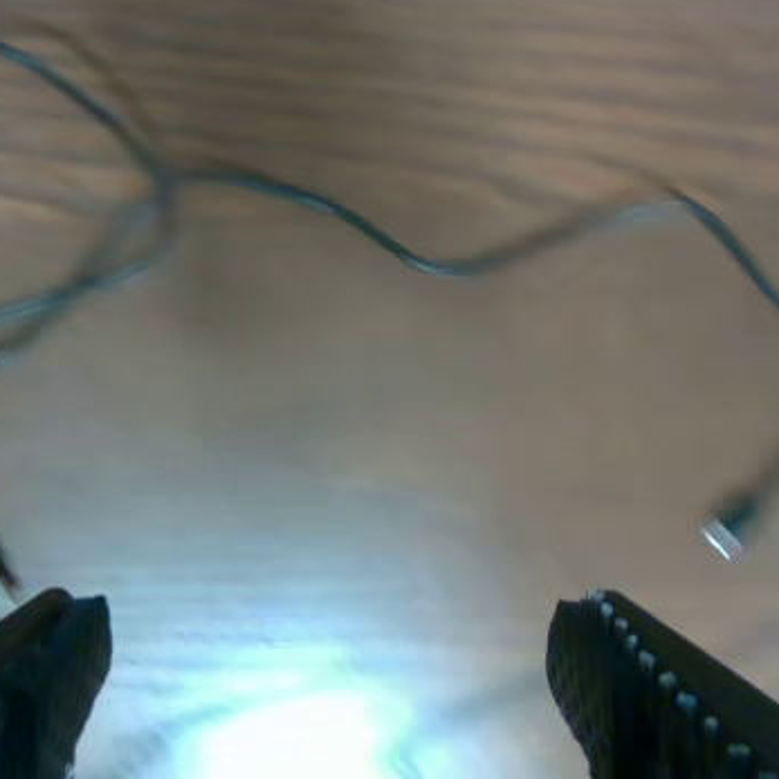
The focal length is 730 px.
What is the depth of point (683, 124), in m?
0.309
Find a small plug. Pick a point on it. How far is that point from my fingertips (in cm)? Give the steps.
Where the fingertips would meet: pixel (326, 634), depth: about 9.5 cm
Small plug: pixel (728, 528), depth: about 30.5 cm
Ahead = object depth - fingertip depth = 30.5 - 9.5 = 21.0 cm
Right of the fingertips: about 16.7 cm
Down from the fingertips: about 3.0 cm
Straight-line distance = sqrt(ahead^2 + right^2 + down^2) = sqrt(21.0^2 + 16.7^2 + 3.0^2) = 27.0 cm
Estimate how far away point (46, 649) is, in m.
0.085
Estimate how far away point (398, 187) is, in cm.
29.1
